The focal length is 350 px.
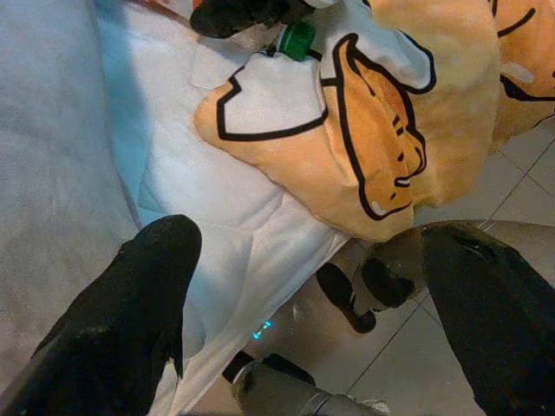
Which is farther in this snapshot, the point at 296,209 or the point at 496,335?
the point at 296,209

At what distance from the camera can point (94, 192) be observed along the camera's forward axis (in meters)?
0.157

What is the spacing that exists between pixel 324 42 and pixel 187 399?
0.314 meters

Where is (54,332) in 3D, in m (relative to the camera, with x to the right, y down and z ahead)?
(-0.038, 0.020, 0.060)

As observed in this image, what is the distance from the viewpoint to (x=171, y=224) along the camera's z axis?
9.3 cm

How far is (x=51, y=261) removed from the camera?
135 millimetres

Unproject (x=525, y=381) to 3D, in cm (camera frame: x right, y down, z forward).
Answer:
(4.4, 3.0, 6.4)

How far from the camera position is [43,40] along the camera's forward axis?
0.170 m

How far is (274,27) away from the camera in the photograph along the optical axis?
0.280 metres

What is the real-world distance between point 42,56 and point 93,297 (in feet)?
0.505

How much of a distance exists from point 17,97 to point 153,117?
139 millimetres

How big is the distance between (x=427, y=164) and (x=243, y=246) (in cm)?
20.5

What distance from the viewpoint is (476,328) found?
0.254ft

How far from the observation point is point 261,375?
440 millimetres

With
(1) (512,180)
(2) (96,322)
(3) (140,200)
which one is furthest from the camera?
(1) (512,180)

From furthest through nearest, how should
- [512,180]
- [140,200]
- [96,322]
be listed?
[512,180], [140,200], [96,322]

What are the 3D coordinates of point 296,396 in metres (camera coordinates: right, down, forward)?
(0.017, 0.182, 0.352)

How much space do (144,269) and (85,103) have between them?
14.5 cm

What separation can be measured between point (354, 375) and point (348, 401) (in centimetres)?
55.2

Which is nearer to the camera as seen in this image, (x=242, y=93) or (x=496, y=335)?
(x=496, y=335)

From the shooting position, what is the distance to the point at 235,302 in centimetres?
29.4

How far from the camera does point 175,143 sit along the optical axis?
0.923 ft
